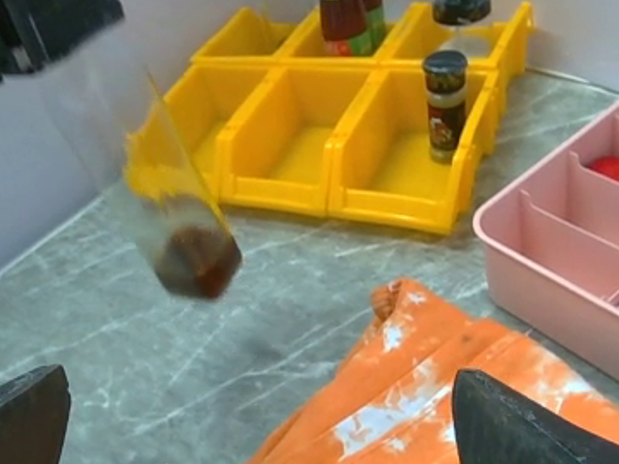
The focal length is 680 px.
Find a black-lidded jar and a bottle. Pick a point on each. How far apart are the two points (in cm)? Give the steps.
Black-lidded jar: pixel (444, 67), depth ~ 62.1 cm
Bottle: pixel (344, 30), depth ~ 73.4 cm
Difference across the image ~ 11.4 cm
Depth difference = 73.4 - 62.1 = 11.3 cm
Distance = sqrt(difference across the image**2 + depth difference**2) = sqrt(11.4**2 + 11.3**2) = 16.1 cm
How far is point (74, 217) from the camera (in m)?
0.80
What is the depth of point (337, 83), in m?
0.74
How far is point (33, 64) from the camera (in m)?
0.33
